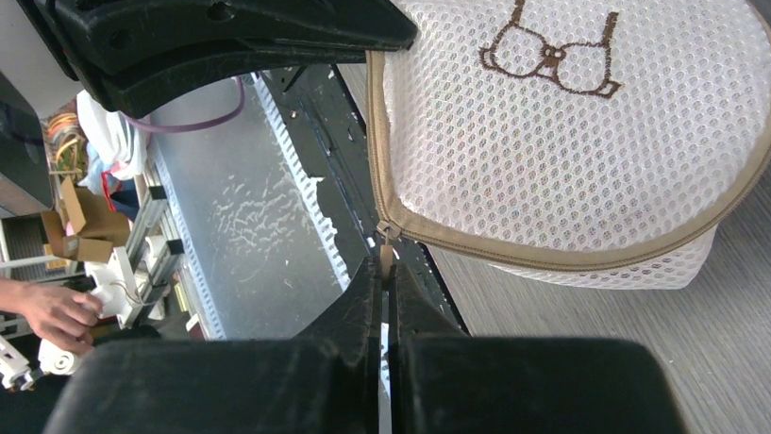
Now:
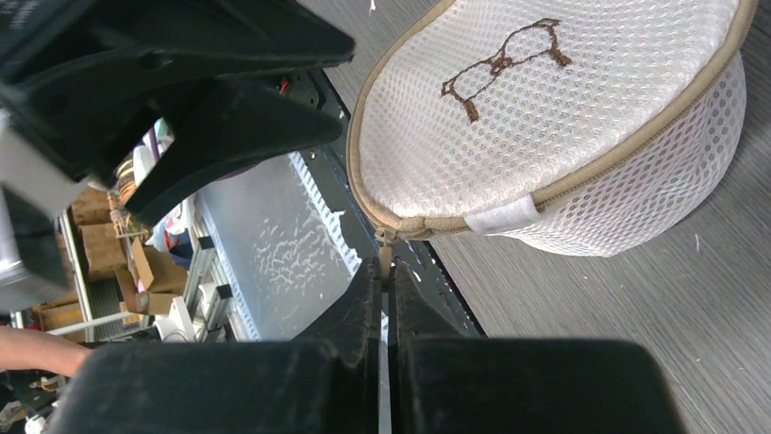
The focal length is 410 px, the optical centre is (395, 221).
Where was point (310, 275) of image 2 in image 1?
[277, 240]
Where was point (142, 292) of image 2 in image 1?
[70, 236]
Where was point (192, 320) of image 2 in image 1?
[134, 272]
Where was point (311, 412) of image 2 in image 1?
on the gripper
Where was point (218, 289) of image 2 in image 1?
[168, 243]
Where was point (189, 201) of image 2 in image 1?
[142, 144]
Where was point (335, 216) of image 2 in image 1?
[312, 182]
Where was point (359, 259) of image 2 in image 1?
[334, 230]
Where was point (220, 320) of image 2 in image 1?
[167, 276]
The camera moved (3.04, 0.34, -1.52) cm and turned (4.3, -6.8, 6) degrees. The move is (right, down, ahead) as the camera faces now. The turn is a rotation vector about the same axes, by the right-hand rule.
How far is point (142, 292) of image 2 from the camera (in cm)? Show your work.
In image 1: (70, 236)
Lens distortion: small
Corrected for the turn = (70, 236) rotated by (-4.3, 6.8, -6) degrees = (145, 294)
Shift in x = 145 − 142 = 3 px, too small to triangulate
Estimated depth ≈ 321.3 cm
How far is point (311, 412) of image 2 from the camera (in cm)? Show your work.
In image 1: it moves with the camera, so can't triangulate
Estimated depth ≈ 3.4 cm
